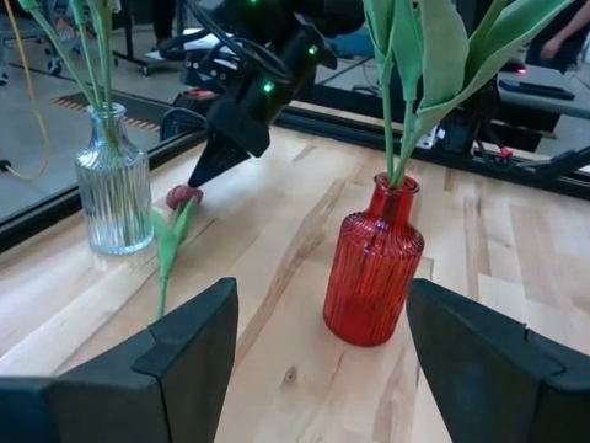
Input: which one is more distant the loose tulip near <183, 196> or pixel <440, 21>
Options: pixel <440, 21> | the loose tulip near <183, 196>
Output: the loose tulip near <183, 196>
